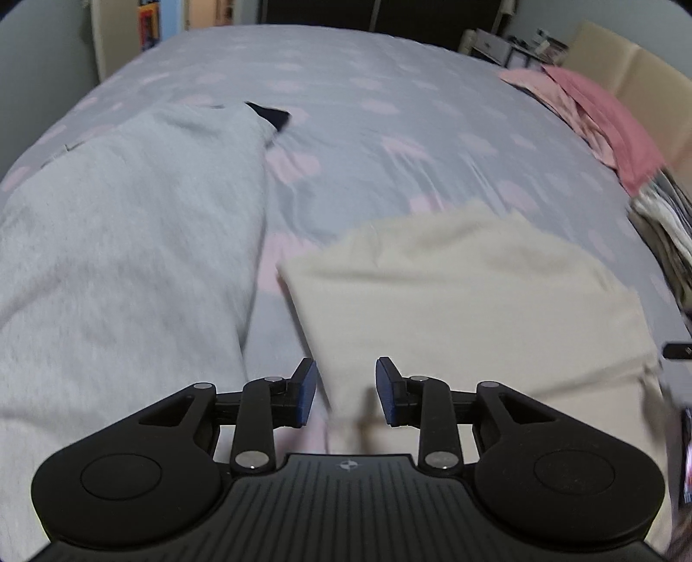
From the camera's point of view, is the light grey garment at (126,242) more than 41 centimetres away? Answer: Nope
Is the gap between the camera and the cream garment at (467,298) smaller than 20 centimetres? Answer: Nope
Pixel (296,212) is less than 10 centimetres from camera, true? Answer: Nope
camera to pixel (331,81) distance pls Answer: It's about 55.8 centimetres away.
